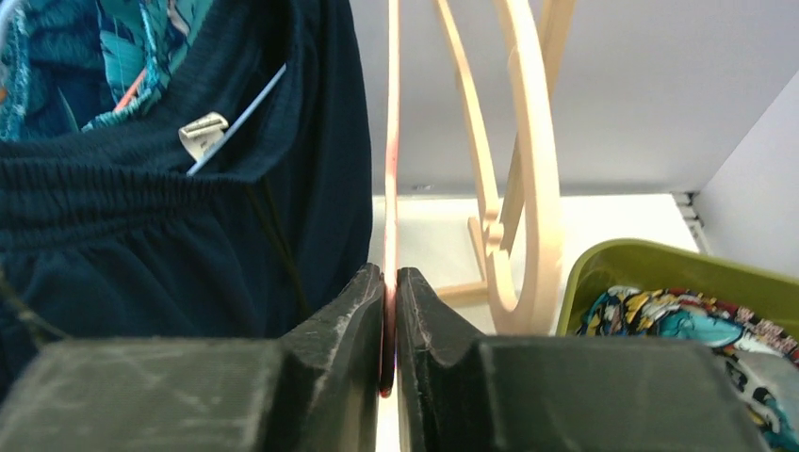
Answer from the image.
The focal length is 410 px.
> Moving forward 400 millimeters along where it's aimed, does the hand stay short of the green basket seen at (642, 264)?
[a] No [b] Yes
[a]
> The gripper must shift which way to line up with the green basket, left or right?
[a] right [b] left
[a]
